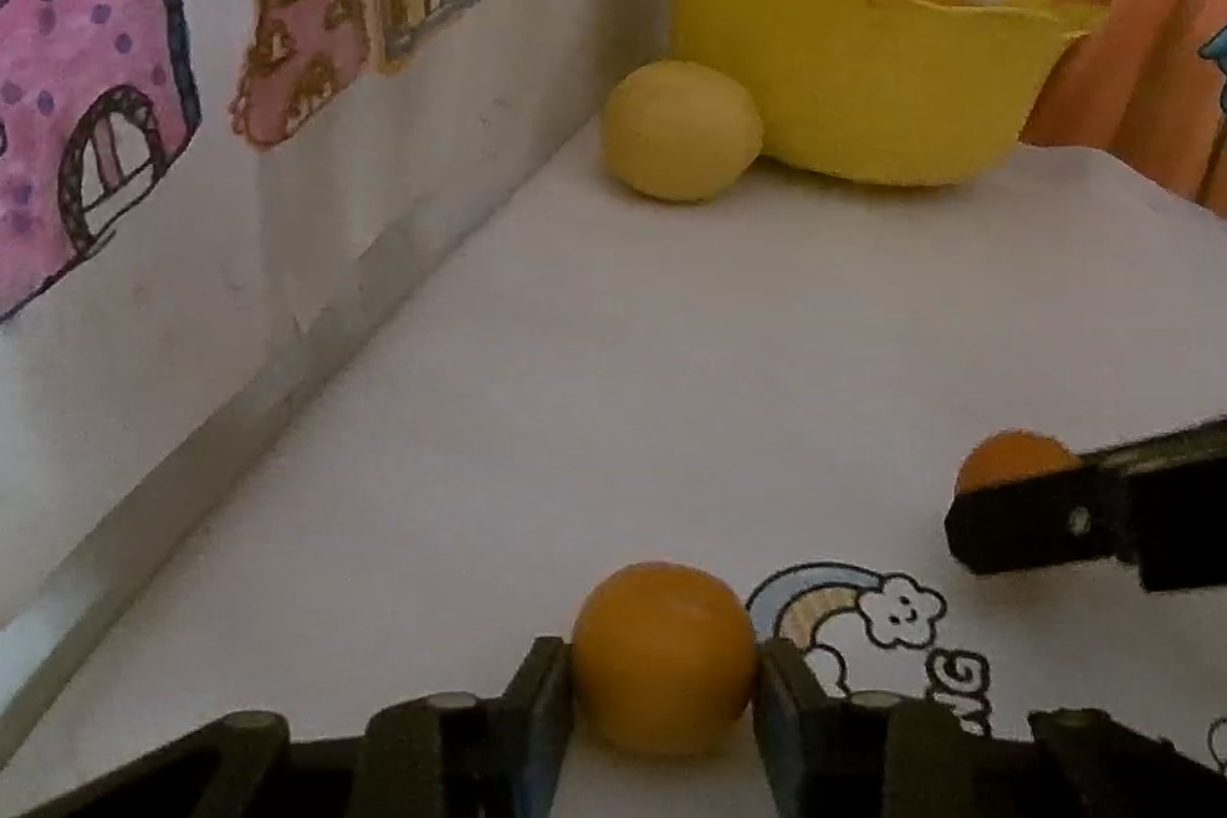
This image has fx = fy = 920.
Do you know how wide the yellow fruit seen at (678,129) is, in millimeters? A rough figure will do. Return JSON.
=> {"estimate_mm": 61}
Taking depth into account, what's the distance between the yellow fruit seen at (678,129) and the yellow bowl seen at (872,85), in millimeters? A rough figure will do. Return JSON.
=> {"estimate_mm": 79}
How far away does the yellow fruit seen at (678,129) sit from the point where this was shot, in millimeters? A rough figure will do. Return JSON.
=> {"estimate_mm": 327}
